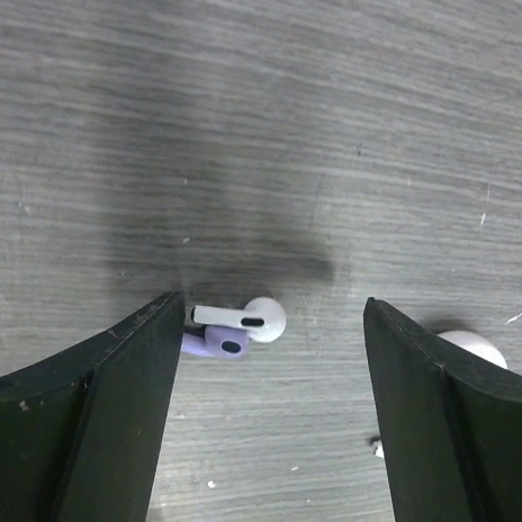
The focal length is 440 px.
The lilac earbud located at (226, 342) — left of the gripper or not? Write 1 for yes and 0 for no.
1
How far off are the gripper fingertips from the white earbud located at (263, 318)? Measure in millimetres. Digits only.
6
